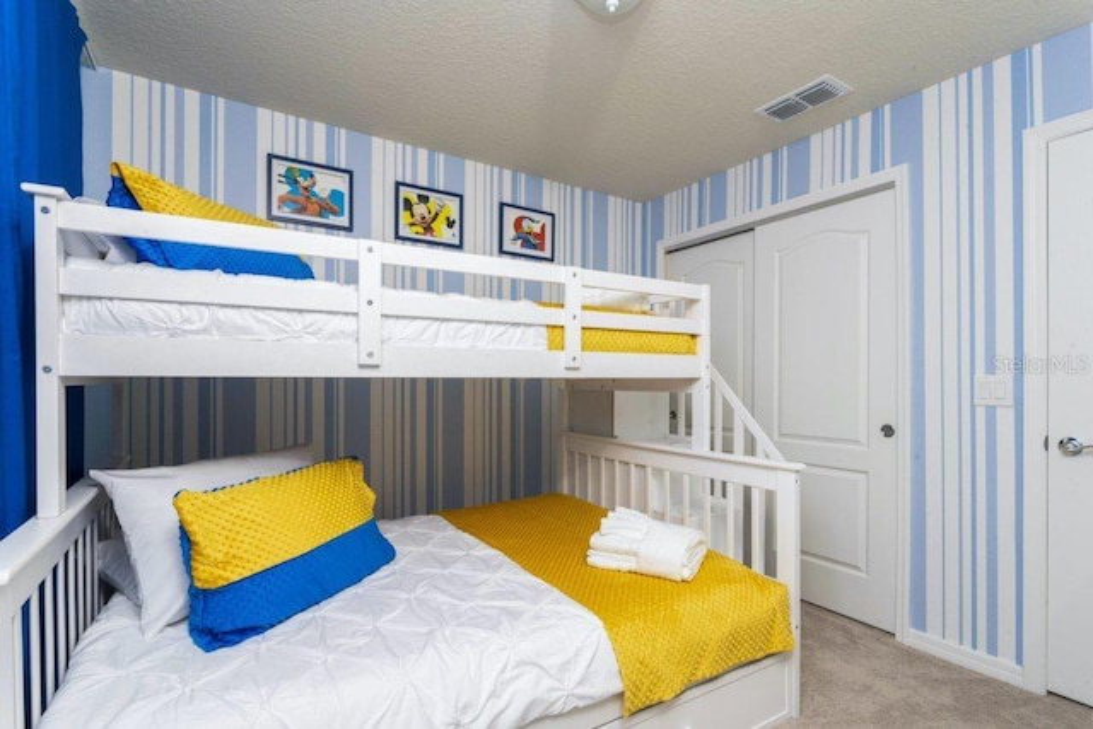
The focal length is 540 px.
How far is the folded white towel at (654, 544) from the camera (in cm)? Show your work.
Edges: (590, 536), (706, 555)
Real span: about 36.0 cm
Span in the image = sqrt((706 - 590)^2 + (555 - 536)^2) = 118 px
Depth = focal length * real span / span in the image = 540 * 36.0 / 118 = 164.7 cm
